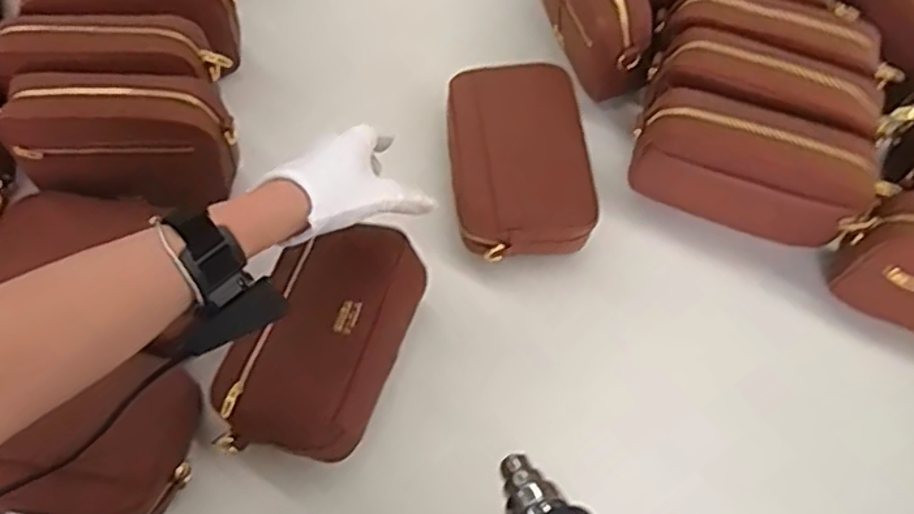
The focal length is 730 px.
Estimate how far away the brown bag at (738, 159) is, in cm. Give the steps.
Edge pixels: (636, 130), (878, 200)
Physical span ≈ 22.8 cm
Apparent span = √((878 − 636)² + (200 − 130)²) = 252 px
Distance = focal length × physical span ÷ apparent span = 730 × 22.8 ÷ 252 = 66.0 cm
